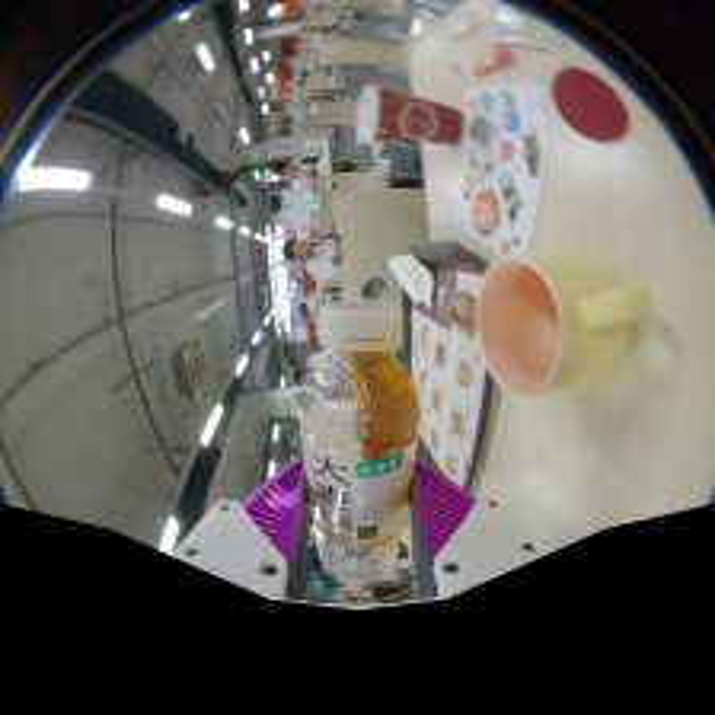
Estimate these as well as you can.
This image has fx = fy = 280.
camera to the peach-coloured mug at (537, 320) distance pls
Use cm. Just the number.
18.3

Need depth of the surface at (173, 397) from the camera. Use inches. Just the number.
161.8

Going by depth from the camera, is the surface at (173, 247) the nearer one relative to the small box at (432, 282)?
No.

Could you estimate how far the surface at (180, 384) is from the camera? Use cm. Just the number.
381.0

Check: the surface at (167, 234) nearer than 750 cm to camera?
Yes.

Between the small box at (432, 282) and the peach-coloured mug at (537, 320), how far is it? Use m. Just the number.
0.254

